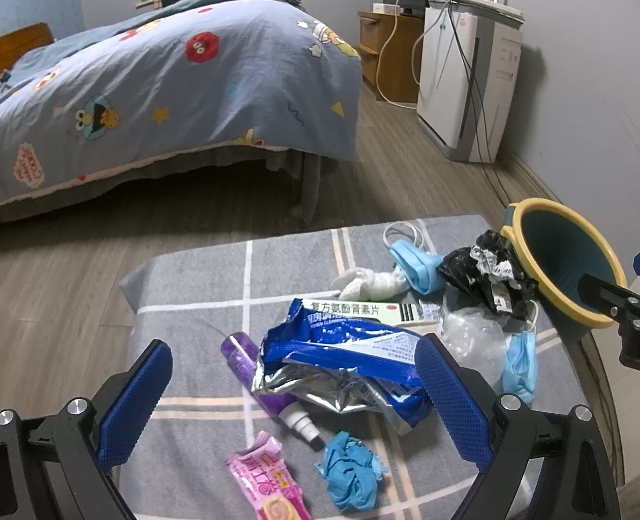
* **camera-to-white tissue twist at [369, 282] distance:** 32 centimeters
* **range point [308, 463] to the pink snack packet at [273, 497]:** 5 centimeters
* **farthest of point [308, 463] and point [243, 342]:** point [243, 342]
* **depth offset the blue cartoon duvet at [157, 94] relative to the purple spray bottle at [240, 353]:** 27 centimeters
